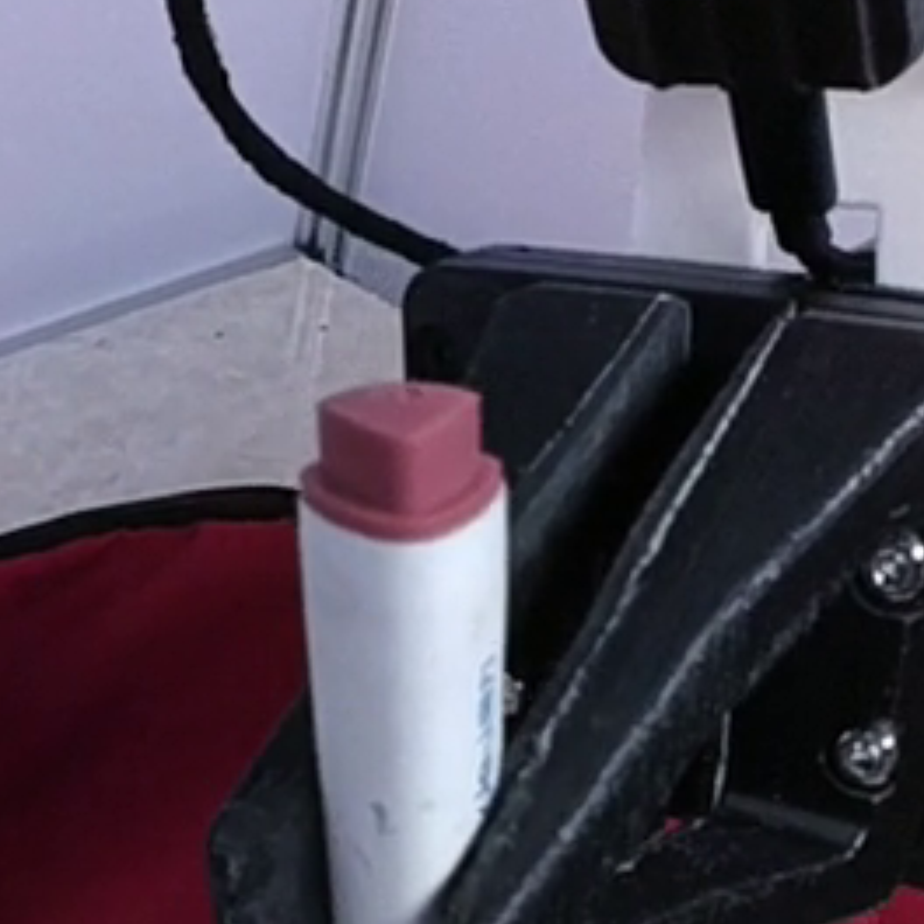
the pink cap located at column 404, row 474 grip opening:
1.1 cm
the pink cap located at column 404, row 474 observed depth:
7.1 cm
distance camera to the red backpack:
41.1 cm
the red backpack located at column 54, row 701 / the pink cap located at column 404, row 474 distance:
36.2 cm
